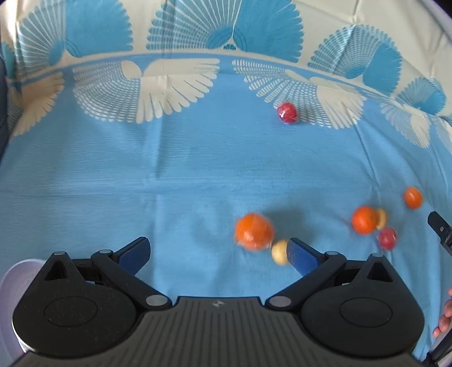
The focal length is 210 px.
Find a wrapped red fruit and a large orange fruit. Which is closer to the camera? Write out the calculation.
Wrapped red fruit: pixel (287, 113), depth ≈ 26.8 cm
Large orange fruit: pixel (253, 231), depth ≈ 19.3 cm
Compare the depths: 19.3 < 26.8
Closer to the camera: large orange fruit
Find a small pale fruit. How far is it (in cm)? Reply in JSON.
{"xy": [280, 252], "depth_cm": 19.8}
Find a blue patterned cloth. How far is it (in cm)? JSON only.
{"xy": [141, 175], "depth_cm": 23.7}
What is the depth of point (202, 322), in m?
0.051
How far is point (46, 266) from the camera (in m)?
0.067
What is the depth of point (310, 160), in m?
0.264
